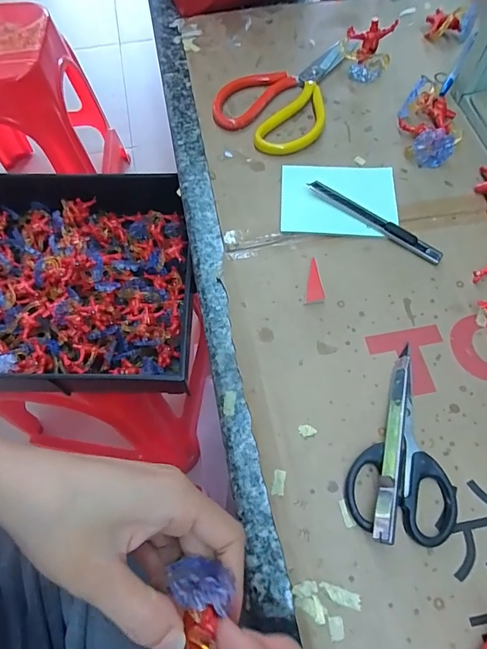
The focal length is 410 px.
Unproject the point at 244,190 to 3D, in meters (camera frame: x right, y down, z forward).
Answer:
(0.001, -0.122, 0.371)

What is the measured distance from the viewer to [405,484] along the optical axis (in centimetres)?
25.5

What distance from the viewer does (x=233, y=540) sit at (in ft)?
0.688

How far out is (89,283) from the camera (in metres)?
0.573

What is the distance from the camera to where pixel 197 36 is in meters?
0.473

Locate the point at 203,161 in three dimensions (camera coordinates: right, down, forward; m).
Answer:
(-0.039, -0.157, 0.394)

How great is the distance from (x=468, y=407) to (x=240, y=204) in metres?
0.243

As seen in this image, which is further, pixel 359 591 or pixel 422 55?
pixel 422 55

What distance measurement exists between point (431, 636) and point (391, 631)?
0.072 ft

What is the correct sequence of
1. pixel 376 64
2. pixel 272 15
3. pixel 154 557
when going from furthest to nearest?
pixel 272 15, pixel 376 64, pixel 154 557

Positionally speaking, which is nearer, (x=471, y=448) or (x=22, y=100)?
(x=471, y=448)

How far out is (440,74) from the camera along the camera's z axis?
0.443m

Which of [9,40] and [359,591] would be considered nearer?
[359,591]

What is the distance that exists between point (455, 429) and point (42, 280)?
537 mm

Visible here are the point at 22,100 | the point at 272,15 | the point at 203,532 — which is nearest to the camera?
the point at 203,532

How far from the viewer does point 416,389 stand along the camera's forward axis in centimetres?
28.8

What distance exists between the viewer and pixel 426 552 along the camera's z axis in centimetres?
24.7

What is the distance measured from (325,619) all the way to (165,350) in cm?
37.4

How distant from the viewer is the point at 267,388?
290 mm

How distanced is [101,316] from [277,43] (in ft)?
1.272

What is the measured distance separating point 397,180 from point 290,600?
0.340 meters

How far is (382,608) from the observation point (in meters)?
0.234

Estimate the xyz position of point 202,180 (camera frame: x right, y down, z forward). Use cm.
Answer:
(-3.9, -13.6, 38.4)
